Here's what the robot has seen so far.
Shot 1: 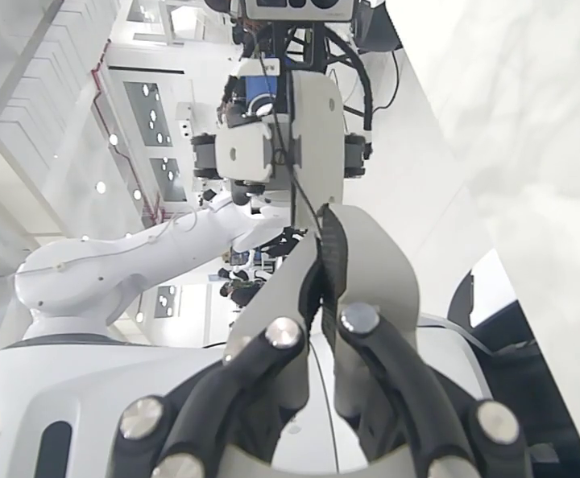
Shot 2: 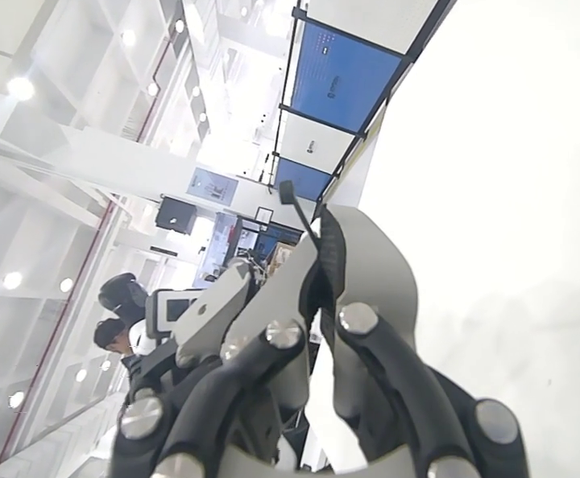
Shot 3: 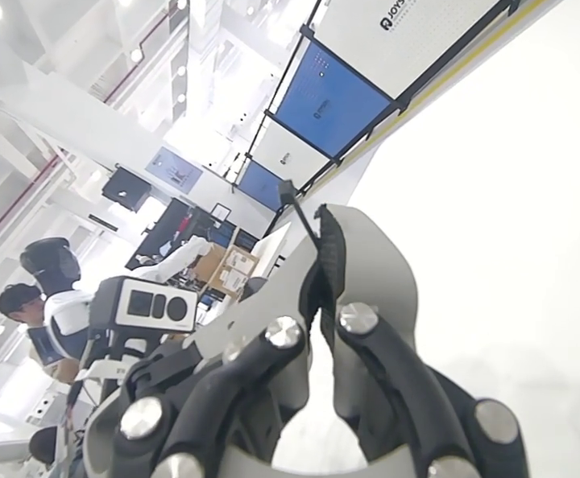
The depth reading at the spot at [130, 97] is 21.0ft.
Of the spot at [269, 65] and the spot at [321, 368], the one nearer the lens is the spot at [321, 368].
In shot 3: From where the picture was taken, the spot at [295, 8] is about 21.5ft away.
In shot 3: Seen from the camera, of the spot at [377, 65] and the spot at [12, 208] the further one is the spot at [12, 208].
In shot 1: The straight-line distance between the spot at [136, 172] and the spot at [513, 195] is 22.5ft.
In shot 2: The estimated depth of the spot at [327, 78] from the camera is 11.1ft.
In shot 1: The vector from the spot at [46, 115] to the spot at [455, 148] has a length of 19.1ft.
